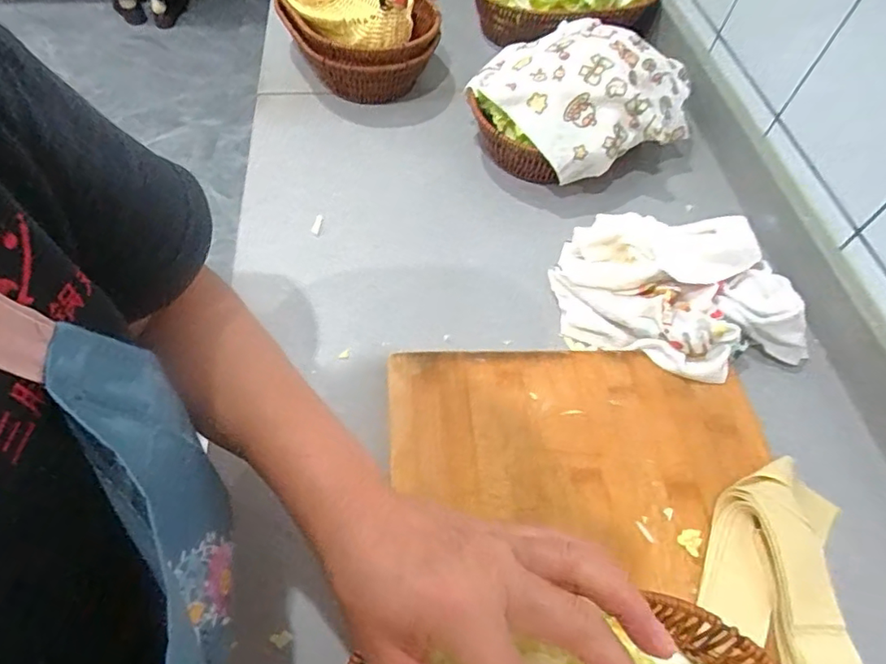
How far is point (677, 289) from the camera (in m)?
0.46
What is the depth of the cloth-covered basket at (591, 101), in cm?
57.9
